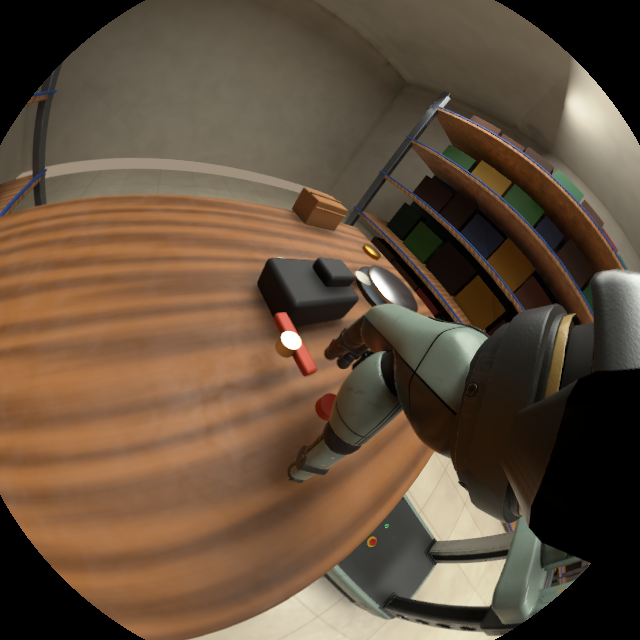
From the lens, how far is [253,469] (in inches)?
6.38

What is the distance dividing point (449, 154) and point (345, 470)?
253.0cm

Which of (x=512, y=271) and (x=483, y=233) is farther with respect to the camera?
(x=483, y=233)

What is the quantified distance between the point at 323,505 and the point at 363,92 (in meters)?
5.083

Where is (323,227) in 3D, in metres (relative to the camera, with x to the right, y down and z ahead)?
(0.010, -0.268, 0.598)

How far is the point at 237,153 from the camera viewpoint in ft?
8.998

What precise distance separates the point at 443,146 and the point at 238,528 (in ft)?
14.694

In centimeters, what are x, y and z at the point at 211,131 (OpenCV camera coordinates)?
(-165.0, -286.7, 217.4)

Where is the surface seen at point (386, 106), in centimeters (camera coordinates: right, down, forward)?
(138.1, -443.5, 287.1)

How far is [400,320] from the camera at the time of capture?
0.315 ft

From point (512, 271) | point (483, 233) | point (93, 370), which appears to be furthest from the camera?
point (483, 233)

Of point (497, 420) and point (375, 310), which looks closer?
point (497, 420)

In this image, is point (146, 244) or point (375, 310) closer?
point (375, 310)

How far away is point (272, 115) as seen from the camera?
2.404m

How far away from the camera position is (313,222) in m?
0.562

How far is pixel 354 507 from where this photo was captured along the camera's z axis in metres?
0.175

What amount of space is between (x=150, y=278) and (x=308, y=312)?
21.7 centimetres

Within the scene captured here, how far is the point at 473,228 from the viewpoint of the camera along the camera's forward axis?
1517 millimetres

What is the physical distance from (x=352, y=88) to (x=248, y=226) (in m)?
4.498

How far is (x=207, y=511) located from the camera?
0.115 m

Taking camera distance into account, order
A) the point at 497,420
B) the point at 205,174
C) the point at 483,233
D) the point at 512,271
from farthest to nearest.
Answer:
the point at 205,174 > the point at 483,233 > the point at 512,271 > the point at 497,420

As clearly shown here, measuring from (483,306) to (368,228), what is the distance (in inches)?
115.08

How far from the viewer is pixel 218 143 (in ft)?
7.921
